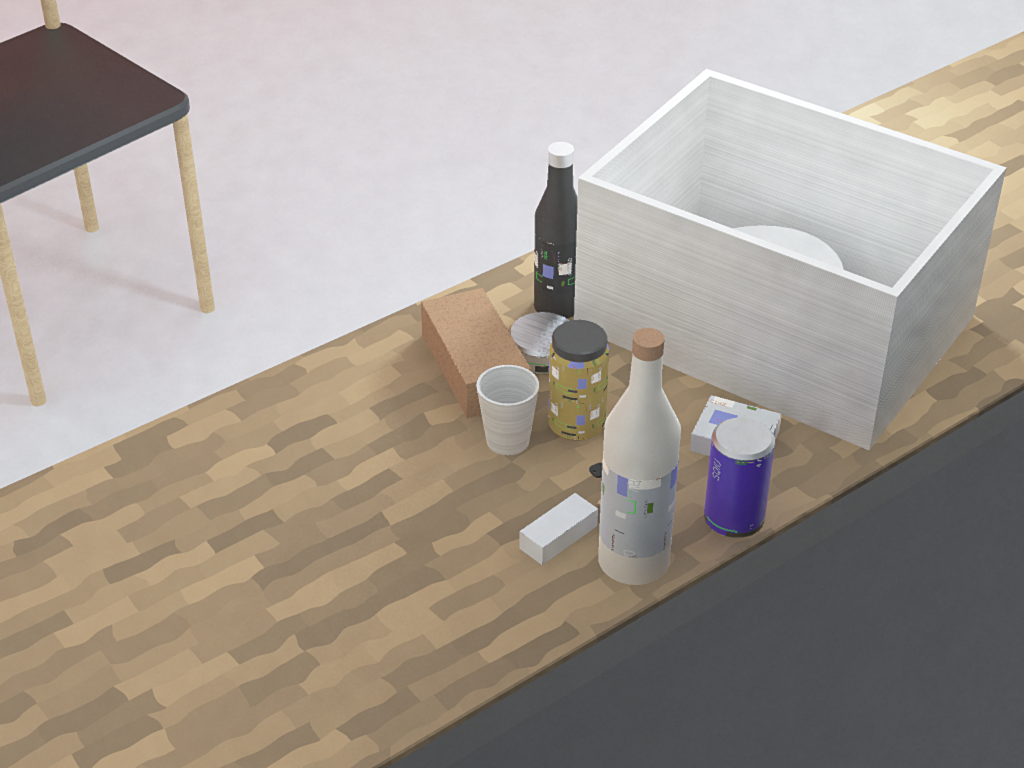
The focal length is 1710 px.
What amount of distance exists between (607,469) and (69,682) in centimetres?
57.2

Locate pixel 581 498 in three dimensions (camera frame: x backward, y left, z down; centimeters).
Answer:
(-185.2, -7.5, 12.4)

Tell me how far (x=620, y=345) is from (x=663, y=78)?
6.478ft

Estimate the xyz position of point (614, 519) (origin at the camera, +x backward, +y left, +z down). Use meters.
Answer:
(-1.743, -0.104, 0.138)

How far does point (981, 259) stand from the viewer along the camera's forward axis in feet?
6.765

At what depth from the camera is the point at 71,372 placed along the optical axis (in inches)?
123.50

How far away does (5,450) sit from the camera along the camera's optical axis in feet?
9.763

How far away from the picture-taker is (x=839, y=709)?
126.9 centimetres

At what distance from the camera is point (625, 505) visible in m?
1.721

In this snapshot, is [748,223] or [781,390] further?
[748,223]

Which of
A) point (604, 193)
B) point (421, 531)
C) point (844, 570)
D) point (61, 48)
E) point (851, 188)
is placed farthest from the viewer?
point (61, 48)

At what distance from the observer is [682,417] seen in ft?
6.539

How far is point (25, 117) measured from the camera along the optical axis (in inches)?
115.76

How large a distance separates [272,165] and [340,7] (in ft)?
2.335

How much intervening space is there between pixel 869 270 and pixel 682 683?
1188 mm

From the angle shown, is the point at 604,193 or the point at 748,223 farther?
the point at 748,223

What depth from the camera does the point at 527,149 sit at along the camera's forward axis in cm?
371.2
